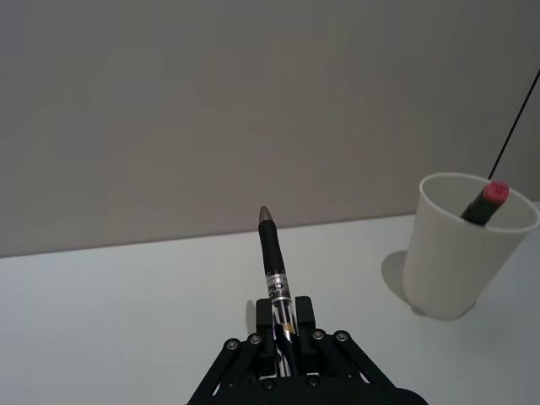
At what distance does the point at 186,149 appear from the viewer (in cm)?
30.5

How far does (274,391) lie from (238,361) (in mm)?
32

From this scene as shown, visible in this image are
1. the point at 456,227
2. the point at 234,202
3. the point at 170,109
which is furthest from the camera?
the point at 234,202

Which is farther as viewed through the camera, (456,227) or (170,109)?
(170,109)

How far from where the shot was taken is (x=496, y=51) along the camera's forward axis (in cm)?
32.2

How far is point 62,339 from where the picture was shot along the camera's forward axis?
244 millimetres

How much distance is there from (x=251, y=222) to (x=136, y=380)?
0.602ft

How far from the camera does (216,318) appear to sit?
0.27 meters

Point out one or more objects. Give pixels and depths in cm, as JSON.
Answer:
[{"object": "pen holder", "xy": [466, 243], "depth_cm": 23.3}, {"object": "black pen", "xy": [274, 279], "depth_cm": 17.1}]

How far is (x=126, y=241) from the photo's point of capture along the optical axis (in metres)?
0.34

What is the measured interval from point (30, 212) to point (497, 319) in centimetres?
42.9

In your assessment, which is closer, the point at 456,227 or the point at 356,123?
the point at 456,227

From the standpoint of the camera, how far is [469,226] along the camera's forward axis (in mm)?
225

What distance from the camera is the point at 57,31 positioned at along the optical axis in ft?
0.78

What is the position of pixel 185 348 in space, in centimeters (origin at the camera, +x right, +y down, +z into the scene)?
(-6.5, 11.4, 24.9)

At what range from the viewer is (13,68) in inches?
9.50

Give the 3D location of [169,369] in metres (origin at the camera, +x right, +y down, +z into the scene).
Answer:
(-0.073, 0.123, 0.236)

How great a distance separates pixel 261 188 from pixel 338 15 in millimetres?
172
